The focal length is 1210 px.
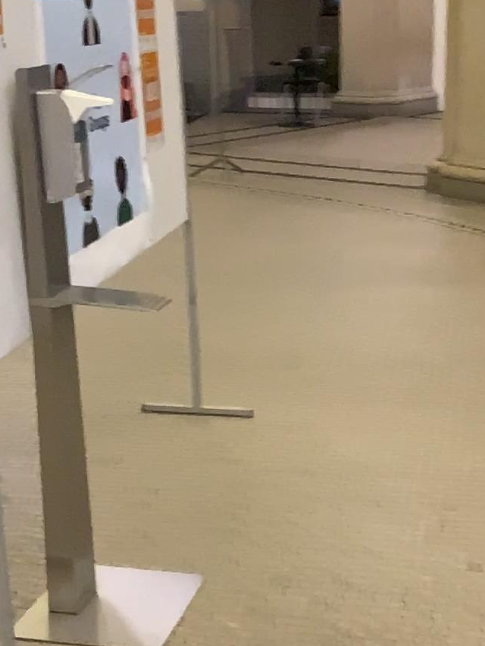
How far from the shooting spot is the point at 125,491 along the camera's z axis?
3.79m

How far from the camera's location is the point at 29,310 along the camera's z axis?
282cm

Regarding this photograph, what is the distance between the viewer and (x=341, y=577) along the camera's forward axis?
3192 mm

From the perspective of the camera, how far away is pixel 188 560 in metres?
3.33

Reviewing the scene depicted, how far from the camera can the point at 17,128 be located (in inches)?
107

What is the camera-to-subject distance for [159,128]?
4.03 m

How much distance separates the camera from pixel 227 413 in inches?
174
